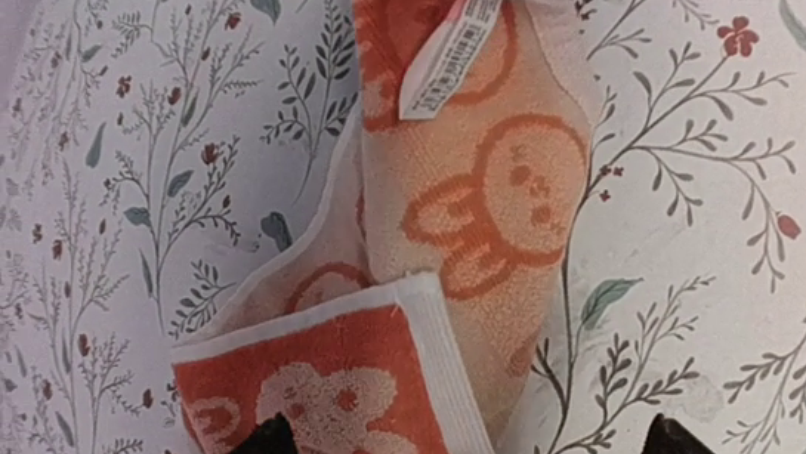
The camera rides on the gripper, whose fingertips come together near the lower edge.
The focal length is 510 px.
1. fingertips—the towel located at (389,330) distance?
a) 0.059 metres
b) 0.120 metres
a)
